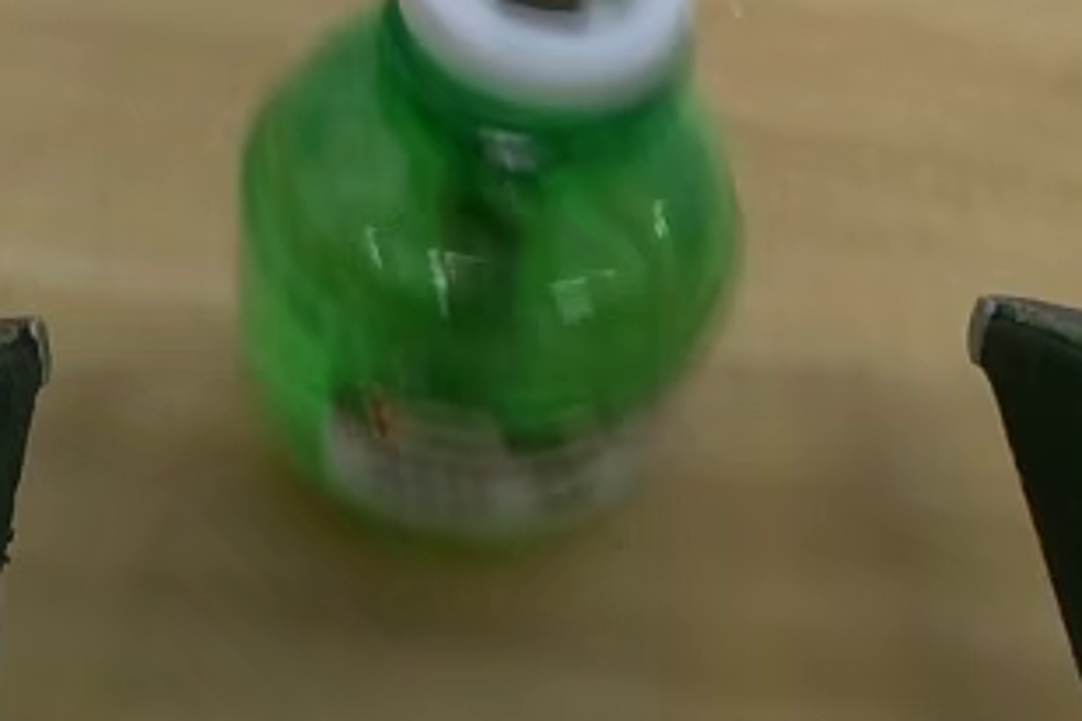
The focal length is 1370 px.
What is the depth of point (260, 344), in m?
0.116
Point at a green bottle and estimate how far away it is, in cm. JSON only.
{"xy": [495, 271], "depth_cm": 10.1}
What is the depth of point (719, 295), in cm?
11.2
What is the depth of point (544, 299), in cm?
10.2
